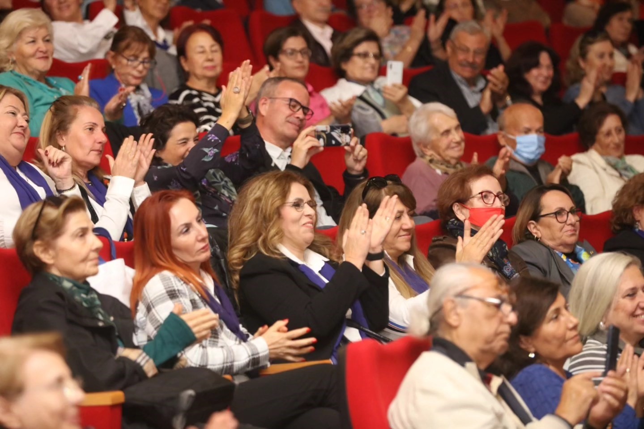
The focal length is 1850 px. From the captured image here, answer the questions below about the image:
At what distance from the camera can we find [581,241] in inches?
305

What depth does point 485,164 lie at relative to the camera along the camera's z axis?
7652 millimetres

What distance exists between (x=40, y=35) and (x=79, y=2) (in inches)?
66.0

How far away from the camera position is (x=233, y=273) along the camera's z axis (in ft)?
18.4

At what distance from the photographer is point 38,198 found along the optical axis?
18.8 feet

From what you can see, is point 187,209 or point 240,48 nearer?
point 187,209

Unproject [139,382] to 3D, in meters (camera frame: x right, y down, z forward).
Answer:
(-0.41, 0.38, 4.21)

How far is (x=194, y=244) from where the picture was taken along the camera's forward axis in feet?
16.3

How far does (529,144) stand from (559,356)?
13.7 ft

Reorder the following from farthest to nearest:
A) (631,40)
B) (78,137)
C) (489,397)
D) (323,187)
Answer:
(631,40)
(323,187)
(78,137)
(489,397)

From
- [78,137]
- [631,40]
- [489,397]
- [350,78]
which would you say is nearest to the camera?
[489,397]

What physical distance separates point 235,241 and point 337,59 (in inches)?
157

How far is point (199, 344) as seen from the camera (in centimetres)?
472

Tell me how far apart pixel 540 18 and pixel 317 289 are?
25.5 feet

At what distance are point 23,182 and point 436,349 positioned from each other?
2.01 meters

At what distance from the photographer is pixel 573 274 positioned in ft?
22.3

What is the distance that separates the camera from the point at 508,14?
12758mm

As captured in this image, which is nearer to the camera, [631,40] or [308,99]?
[308,99]

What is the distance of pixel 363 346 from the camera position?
4191mm

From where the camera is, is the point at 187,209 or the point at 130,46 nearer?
the point at 187,209

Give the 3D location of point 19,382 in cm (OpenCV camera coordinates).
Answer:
(-52, 29, 319)

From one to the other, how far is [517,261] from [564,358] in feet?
6.13

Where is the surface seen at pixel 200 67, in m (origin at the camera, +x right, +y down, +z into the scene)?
(-0.55, -0.67, 8.44)
